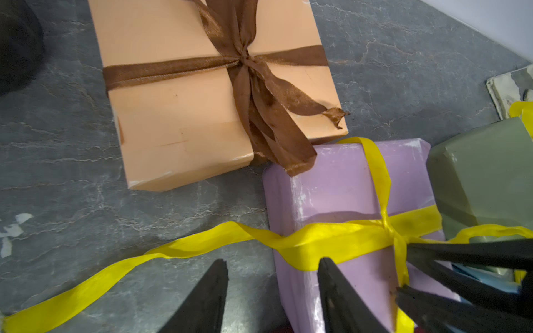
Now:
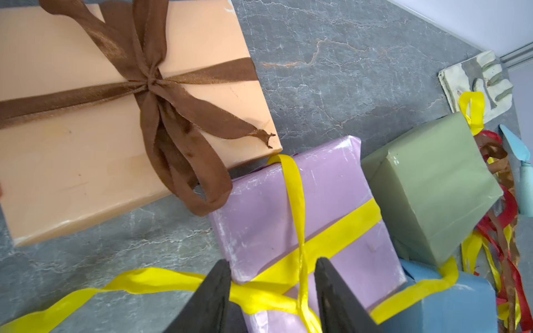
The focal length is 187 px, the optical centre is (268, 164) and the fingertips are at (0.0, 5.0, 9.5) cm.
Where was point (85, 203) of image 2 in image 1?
[185, 159]
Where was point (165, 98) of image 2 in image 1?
[258, 71]
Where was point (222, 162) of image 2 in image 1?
[303, 134]
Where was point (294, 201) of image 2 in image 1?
[378, 179]
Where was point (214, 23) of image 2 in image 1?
[292, 13]
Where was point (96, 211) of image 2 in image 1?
[192, 167]
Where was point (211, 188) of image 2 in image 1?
[293, 155]
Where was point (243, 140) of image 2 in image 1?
[315, 119]
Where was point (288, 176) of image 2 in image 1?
[370, 154]
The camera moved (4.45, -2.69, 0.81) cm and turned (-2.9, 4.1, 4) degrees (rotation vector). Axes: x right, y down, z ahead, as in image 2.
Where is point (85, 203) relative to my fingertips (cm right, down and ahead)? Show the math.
In image 1: (185, 159)
Lens distortion: small
Corrected for the turn = (185, 159) rotated by (2.9, -4.1, -4) degrees = (168, 156)
Disparity in x = 168 - 85 = 83 px
Pixels from centre = 168 - 268 = -100 px
Depth = (focal length · move right - pixels from centre · move ahead) / disparity = (187 · 4.45 - (-100) · 0.81) / 83 = (832.15 - (-81)) / 83 = 913.15 / 83 = 11.0 cm
Right of the camera = (x - centre x) · depth / focal length = (85 - 268) · 11.0 / 187 = -10.8 cm
Down from the camera = (y - centre y) · depth / focal length = (203 - 164) · 11.0 / 187 = 2.3 cm
Offset = (right, down, depth) - fingertips = (-10.8, 2.3, 11.0) - (0.0, 5.0, 9.5) = (-10.8, -2.7, 1.5) cm
Between the fingers? no
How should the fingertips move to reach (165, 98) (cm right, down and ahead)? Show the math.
In image 1: (258, 71)
Lens distortion: small
Corrected for the turn = (258, 71) rotated by (2.9, -4.1, -4) degrees = (237, 60)
Disparity in x = 237 - 165 = 72 px
Pixels from centre = 237 - 268 = -31 px
Depth = (focal length · move right - pixels from centre · move ahead) / disparity = (187 · 4.45 - (-31) · 0.81) / 72 = (832.15 - (-25.11)) / 72 = 857.26 / 72 = 11.9 cm
Right of the camera ≈ -6.6 cm
Down from the camera ≈ -3.9 cm
Offset = (right, down, depth) - fingertips = (-6.6, -3.9, 11.9) - (0.0, 5.0, 9.5) = (-6.6, -8.9, 2.4) cm
Between the fingers? no
